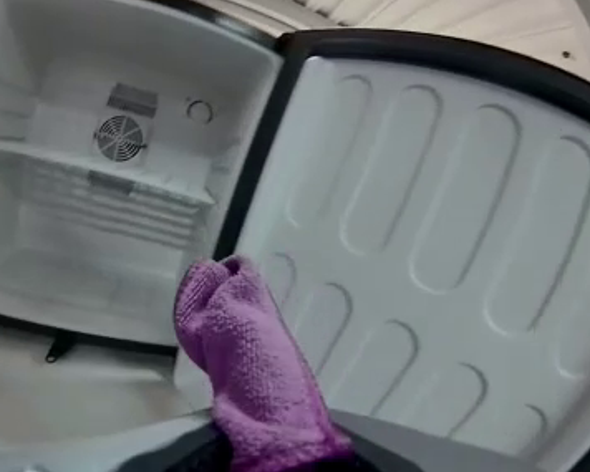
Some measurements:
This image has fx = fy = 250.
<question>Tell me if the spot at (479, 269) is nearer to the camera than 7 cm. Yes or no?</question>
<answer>no</answer>
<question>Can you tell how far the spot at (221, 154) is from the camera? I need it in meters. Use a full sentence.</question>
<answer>Looking through the camera, the spot at (221, 154) is about 0.453 m away.</answer>
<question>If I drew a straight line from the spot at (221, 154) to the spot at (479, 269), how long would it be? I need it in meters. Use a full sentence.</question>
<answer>The estimated distance from the spot at (479, 269) to the spot at (221, 154) is 0.432 m.</answer>
